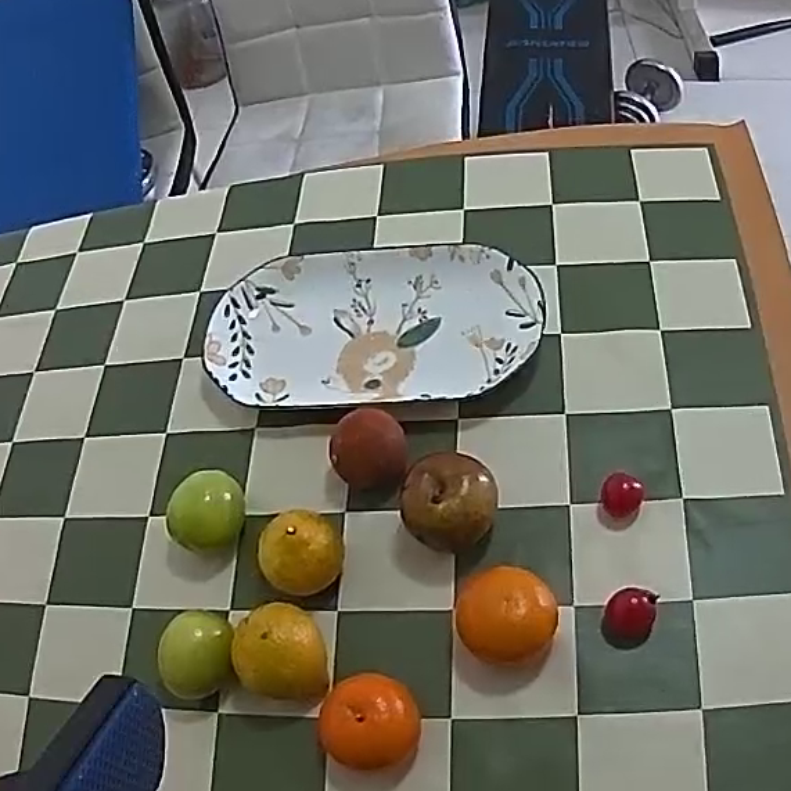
> Which direction, left or right, would the green apple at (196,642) need to go to end up on the other side of the small orange at (503,610) as seen by the camera?
[A] left
[B] right
B
> Were the photo reflected across its vertical midline, where would the green apple end up, right or left?
[A] left
[B] right
B
